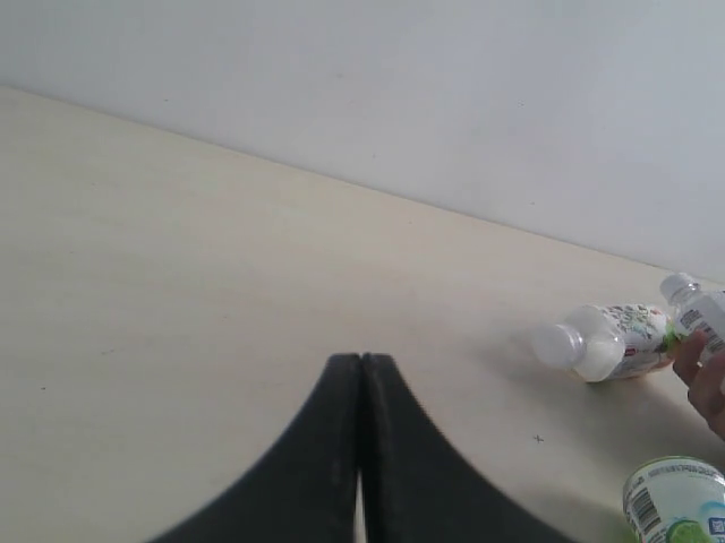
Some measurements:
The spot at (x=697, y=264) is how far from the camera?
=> 0.894 metres
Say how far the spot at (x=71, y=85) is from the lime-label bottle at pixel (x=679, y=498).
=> 0.656 metres
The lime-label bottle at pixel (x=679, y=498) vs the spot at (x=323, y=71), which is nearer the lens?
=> The lime-label bottle at pixel (x=679, y=498)
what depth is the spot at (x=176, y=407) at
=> 0.339 metres
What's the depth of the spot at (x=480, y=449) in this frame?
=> 0.407 metres
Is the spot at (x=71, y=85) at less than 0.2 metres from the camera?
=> No
